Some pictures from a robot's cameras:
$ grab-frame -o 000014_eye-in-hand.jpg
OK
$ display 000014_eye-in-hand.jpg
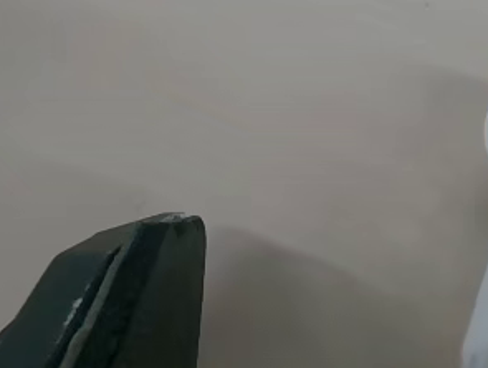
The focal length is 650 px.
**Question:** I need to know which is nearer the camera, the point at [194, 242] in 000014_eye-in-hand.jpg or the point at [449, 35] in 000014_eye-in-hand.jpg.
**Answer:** point at [194, 242] in 000014_eye-in-hand.jpg

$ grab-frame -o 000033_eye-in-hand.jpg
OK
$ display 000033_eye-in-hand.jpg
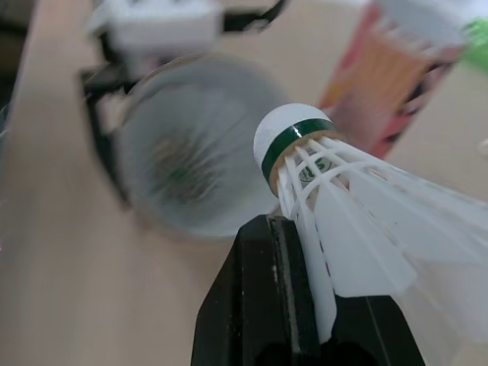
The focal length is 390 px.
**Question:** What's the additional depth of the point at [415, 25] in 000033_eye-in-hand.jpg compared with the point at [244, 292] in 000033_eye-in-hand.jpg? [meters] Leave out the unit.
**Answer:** 0.197

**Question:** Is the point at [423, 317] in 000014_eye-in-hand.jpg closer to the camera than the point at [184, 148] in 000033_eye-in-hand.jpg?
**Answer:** Yes

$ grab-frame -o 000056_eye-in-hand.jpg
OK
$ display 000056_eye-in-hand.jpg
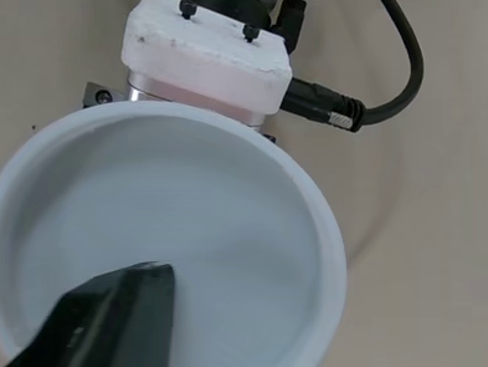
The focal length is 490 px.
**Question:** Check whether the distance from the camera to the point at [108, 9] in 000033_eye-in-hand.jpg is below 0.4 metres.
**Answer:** Yes

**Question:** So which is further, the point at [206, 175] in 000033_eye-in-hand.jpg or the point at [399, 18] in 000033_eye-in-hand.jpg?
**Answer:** point at [399, 18] in 000033_eye-in-hand.jpg

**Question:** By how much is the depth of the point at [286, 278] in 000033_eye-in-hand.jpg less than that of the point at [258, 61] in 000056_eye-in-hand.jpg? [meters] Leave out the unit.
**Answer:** 0.058

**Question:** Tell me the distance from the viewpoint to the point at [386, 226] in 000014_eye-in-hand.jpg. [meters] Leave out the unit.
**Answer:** 0.127

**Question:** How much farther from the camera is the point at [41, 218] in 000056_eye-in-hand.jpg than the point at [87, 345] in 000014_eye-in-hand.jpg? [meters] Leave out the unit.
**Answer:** 0.033

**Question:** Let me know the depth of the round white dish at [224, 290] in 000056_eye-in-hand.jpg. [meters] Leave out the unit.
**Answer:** 0.101

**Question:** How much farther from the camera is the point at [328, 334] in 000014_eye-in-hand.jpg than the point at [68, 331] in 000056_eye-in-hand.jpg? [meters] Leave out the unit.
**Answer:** 0.047

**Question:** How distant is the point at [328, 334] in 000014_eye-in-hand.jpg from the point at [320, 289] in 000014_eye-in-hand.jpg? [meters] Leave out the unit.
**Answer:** 0.009

